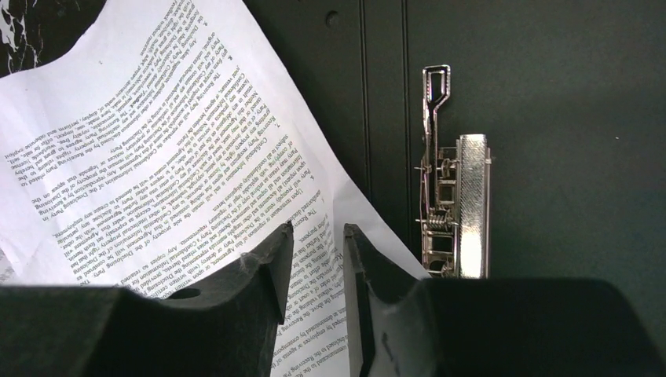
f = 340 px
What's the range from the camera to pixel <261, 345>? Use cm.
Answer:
8.6 cm.
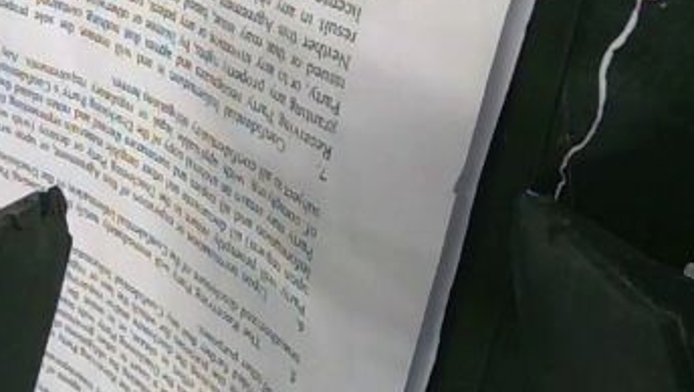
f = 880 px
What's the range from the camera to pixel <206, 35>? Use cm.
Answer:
18.1 cm.
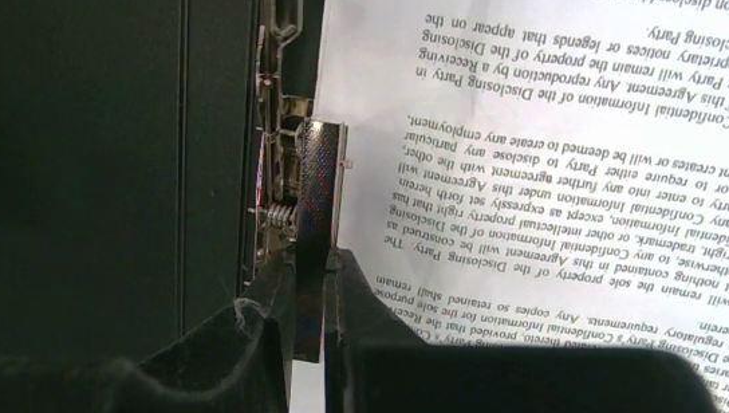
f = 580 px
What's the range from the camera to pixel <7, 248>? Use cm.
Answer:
19.7 cm.
